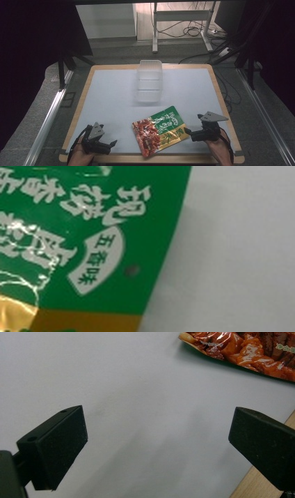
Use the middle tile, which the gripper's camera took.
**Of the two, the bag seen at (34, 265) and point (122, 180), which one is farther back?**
point (122, 180)

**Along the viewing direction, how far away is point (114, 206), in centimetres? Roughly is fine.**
19 cm

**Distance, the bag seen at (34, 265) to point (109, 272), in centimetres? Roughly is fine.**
4 cm

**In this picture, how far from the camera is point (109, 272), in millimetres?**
160 mm

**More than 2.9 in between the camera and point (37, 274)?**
yes

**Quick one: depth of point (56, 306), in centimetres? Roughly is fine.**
16 cm

